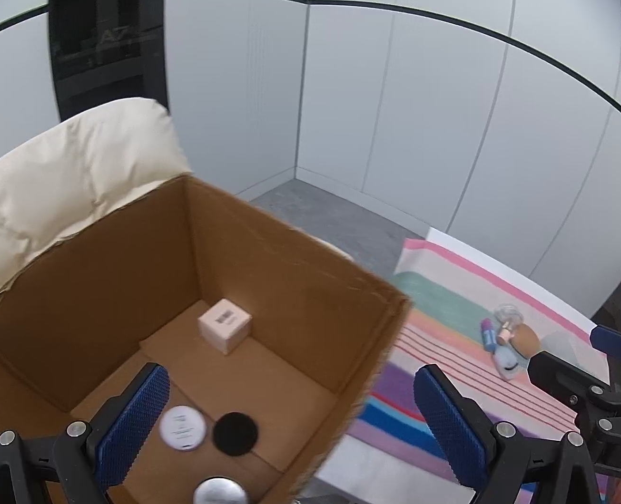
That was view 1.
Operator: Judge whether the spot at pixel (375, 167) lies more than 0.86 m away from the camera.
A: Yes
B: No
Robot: A
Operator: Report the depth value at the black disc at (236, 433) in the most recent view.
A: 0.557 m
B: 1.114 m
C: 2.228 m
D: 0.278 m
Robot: D
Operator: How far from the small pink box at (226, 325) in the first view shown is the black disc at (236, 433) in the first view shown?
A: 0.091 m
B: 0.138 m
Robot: B
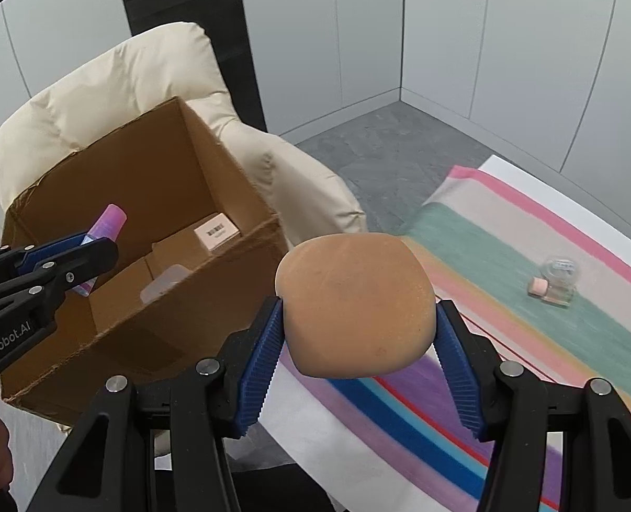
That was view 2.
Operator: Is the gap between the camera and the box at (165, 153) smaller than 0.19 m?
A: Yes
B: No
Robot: B
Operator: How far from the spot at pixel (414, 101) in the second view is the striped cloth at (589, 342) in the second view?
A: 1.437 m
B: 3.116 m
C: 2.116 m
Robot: A
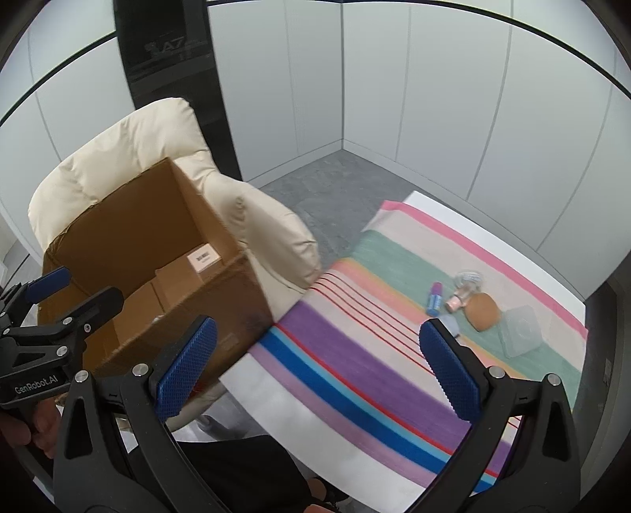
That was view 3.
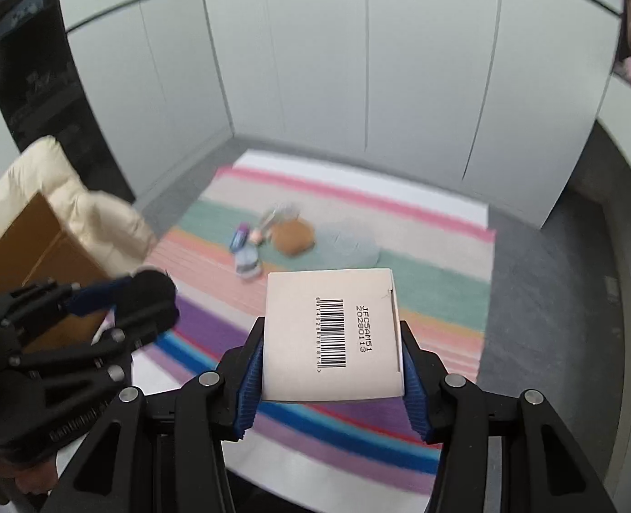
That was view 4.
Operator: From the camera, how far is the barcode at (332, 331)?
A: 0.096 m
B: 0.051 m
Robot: A
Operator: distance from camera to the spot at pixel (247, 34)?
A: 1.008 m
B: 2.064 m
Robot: A
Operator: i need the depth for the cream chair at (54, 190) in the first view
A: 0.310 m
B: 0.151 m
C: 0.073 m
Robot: A
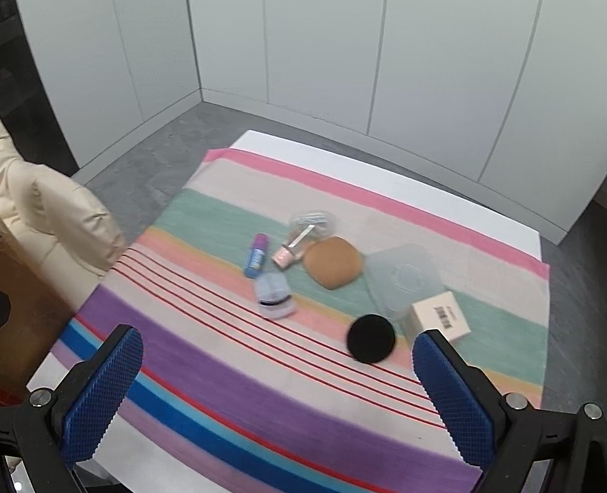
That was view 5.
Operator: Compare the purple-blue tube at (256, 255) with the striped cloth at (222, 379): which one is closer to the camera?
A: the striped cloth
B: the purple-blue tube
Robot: A
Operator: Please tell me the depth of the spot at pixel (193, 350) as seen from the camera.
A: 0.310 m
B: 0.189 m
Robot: A
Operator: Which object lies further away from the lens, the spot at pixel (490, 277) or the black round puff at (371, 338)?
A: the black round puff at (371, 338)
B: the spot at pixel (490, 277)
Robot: B
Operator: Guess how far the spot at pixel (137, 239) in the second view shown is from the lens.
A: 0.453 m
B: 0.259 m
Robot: A
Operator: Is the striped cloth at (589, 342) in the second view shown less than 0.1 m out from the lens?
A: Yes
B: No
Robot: B
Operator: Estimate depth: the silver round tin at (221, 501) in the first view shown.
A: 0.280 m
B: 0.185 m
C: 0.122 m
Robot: B
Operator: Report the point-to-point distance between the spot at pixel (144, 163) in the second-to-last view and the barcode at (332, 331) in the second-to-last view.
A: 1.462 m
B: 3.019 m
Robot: A
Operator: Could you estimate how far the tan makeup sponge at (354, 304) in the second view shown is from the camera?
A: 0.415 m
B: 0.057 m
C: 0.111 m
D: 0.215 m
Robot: C
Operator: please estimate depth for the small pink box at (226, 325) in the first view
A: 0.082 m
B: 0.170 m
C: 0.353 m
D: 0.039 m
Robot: C
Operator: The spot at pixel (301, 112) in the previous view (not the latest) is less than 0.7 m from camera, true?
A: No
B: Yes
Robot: A
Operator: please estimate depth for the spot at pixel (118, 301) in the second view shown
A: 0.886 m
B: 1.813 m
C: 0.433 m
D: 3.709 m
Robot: C
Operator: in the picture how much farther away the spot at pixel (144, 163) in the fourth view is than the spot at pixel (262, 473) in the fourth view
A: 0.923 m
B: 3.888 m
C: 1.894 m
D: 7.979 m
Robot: A
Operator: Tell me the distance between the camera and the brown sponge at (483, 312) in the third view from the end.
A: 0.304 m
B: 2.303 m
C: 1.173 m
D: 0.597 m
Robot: A
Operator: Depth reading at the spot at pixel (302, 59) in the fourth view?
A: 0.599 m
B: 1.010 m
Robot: B
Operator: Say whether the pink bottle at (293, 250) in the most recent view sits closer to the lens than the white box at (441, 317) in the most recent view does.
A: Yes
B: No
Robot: B
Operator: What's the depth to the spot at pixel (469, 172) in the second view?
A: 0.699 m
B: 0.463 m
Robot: B
